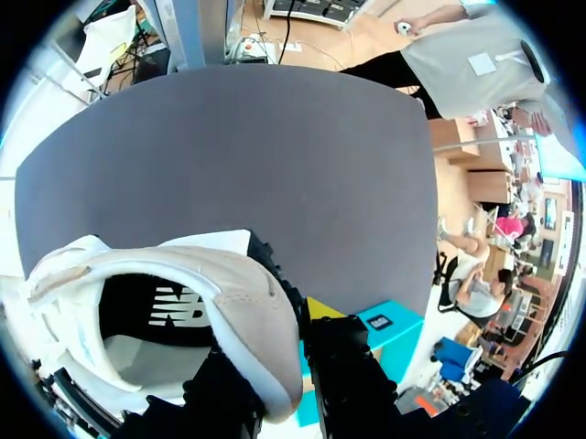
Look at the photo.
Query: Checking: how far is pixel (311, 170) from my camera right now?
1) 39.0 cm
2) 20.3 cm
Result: 1
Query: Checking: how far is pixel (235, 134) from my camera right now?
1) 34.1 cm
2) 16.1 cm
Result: 1
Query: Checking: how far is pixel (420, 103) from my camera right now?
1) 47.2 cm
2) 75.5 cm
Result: 1
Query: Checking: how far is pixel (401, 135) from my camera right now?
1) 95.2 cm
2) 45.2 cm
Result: 2
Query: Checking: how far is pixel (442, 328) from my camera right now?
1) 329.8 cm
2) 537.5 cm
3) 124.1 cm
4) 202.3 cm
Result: 4
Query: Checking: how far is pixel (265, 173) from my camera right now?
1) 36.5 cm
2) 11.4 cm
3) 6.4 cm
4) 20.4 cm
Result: 1
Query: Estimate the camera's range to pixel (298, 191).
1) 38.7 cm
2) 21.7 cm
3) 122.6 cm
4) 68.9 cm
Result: 1
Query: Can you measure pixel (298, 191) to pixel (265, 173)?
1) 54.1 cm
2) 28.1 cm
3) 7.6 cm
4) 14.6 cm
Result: 3
